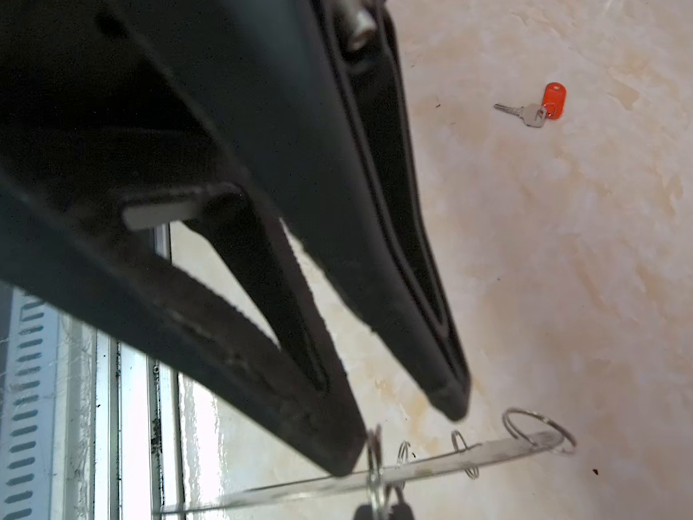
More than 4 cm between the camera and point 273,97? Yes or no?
yes
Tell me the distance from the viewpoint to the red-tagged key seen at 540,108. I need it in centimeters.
46.2 cm
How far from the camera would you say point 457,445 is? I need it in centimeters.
33.0 cm
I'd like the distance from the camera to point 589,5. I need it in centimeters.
52.7 cm
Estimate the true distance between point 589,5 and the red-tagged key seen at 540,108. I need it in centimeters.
17.6 cm
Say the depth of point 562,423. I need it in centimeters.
33.1 cm
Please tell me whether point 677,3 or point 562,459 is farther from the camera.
point 677,3
